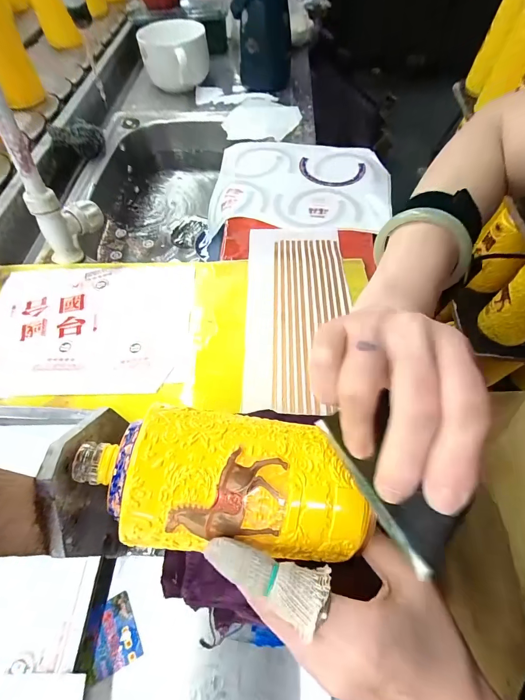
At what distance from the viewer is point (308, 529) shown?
0.20 m

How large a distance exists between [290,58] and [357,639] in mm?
1067

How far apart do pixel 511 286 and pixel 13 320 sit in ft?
2.46

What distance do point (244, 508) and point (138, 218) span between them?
0.58m

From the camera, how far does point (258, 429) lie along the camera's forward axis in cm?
21.3

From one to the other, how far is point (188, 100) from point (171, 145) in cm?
13.5

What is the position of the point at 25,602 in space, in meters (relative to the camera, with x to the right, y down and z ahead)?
(-0.194, 0.207, 0.266)

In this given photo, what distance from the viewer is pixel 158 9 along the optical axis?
2.741ft

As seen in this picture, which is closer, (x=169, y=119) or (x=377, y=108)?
(x=169, y=119)

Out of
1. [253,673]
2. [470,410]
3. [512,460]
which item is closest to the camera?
[470,410]

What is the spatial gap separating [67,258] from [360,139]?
2173 mm

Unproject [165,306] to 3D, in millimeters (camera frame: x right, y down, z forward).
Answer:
(-122, -55, 408)

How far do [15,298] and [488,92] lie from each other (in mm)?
940

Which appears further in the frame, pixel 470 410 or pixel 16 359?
pixel 16 359

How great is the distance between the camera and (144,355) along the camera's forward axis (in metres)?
0.37

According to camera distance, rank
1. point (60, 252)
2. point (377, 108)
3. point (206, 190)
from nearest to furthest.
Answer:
point (60, 252) < point (206, 190) < point (377, 108)

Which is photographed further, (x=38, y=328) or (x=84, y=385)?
(x=38, y=328)

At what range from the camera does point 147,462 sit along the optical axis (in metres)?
0.18

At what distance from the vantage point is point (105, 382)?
0.36 metres

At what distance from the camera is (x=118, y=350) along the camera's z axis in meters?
0.38

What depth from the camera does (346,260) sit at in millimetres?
437

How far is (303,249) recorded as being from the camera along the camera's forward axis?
0.46 metres

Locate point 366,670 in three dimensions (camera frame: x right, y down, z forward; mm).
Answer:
(51, 159, 161)
